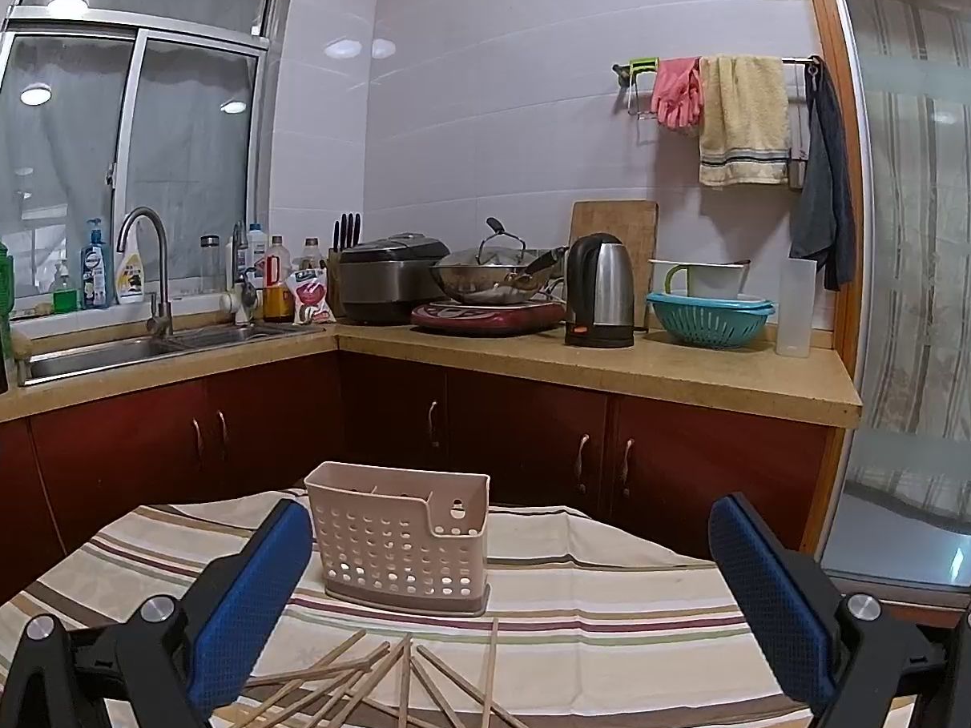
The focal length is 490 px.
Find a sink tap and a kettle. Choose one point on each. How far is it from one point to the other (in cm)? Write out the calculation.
Sink tap: pixel (161, 312), depth ≈ 114.0 cm
Kettle: pixel (597, 265), depth ≈ 95.2 cm
Gap across the image ≈ 116.5 cm
Depth gap = 114.0 − 95.2 = 18.8 cm
Straight-line distance = √(gap across the image² + depth gap²) = √(116.5² + 18.8²) = 118.0 cm
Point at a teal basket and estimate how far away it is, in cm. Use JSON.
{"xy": [704, 323], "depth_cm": 98.1}
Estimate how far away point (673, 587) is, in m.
0.514
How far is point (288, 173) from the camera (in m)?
1.565
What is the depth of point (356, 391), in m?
1.186
